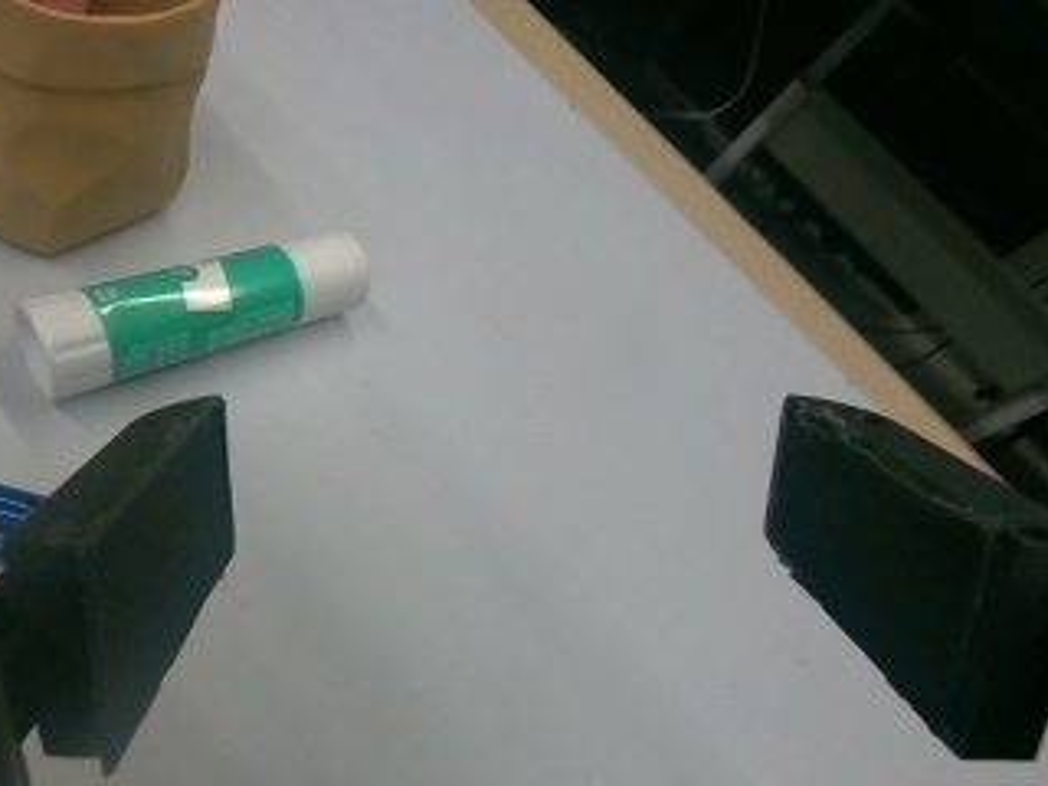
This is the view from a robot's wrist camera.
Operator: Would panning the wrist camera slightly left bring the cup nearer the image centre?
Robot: yes
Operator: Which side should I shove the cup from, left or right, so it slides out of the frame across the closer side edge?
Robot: right
